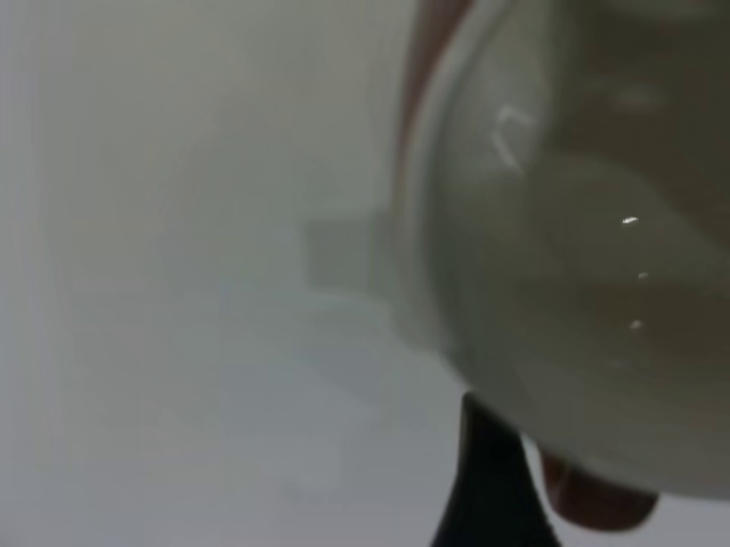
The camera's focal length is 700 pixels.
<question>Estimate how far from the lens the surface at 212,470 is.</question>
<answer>Roughly 22.5 centimeters.</answer>
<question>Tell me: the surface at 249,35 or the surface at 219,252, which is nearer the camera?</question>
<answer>The surface at 249,35 sits closer.</answer>
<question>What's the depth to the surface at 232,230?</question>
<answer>I'd estimate 18.3 centimeters.</answer>
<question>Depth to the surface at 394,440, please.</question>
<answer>About 20.5 centimeters from the camera.</answer>
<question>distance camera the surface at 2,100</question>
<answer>It's 18.0 centimeters away.</answer>
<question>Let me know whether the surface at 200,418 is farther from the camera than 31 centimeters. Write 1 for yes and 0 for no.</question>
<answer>0</answer>
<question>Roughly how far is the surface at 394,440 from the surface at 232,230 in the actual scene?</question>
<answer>approx 7.7 centimeters</answer>
